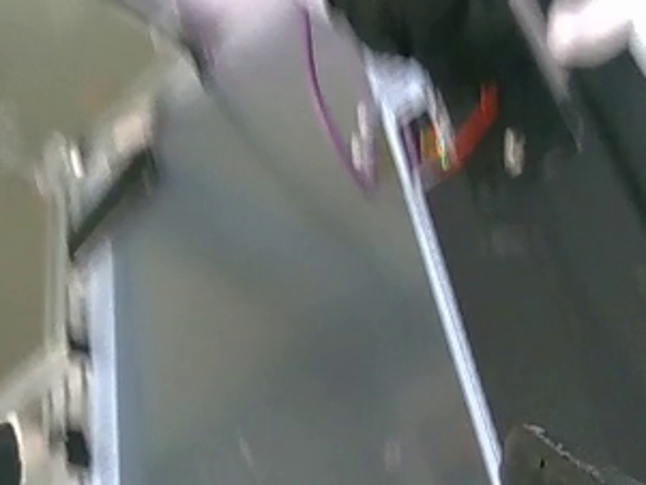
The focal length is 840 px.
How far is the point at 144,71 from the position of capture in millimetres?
1016

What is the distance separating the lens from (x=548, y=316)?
0.48 metres

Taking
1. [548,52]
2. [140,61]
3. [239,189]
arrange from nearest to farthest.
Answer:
[548,52]
[239,189]
[140,61]

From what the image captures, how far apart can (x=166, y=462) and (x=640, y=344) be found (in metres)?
0.39

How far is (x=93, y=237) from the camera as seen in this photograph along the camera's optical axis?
925mm

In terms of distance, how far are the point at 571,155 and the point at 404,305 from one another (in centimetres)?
13.8

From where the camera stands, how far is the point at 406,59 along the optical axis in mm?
523

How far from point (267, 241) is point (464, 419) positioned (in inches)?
10.40

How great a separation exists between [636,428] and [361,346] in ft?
0.66

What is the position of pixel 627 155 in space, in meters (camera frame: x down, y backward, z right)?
(-0.048, -0.493, 0.171)

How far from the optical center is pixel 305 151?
27.89 inches

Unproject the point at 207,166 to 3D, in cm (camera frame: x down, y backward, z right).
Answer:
(-7.1, -81.1, -11.2)

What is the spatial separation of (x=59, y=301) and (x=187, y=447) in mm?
327

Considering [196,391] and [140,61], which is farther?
[140,61]

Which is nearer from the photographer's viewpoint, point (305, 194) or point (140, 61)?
point (305, 194)

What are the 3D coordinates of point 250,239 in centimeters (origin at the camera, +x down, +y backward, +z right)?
(-0.2, -71.2, -6.2)

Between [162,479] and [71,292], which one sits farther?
[71,292]

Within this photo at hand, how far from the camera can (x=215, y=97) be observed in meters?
0.85

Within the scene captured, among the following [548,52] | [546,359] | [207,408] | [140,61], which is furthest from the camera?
[140,61]

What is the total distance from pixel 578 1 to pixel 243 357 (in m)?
0.34

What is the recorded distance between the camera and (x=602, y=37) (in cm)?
53.0

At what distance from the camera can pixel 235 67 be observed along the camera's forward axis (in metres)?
0.85

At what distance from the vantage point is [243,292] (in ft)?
2.26
